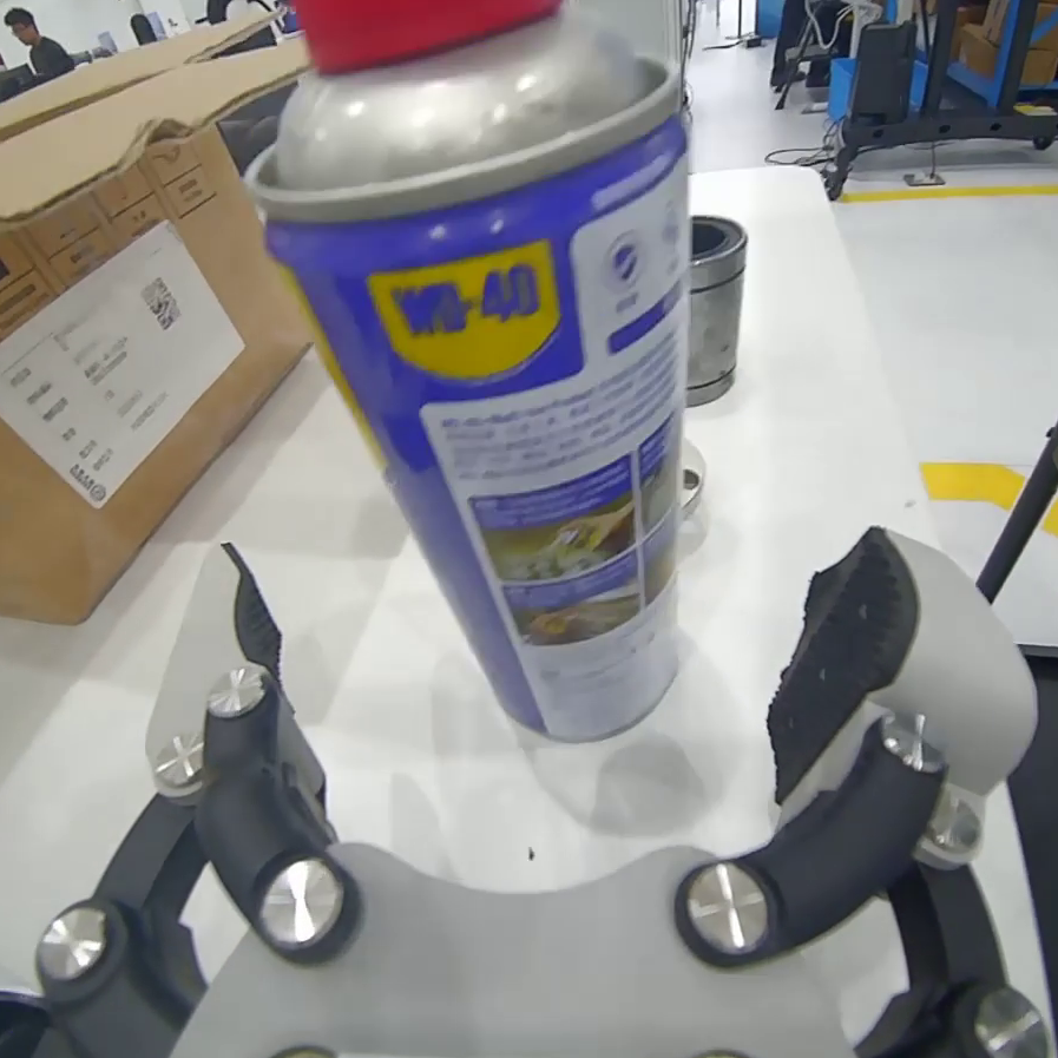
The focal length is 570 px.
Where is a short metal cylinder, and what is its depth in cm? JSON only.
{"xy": [720, 243], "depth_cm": 24.3}
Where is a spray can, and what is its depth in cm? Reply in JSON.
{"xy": [468, 188], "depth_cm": 6.1}
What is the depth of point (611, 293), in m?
0.074
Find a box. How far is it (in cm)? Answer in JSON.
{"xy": [27, 360], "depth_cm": 21.5}
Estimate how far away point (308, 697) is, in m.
0.199
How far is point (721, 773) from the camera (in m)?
0.159
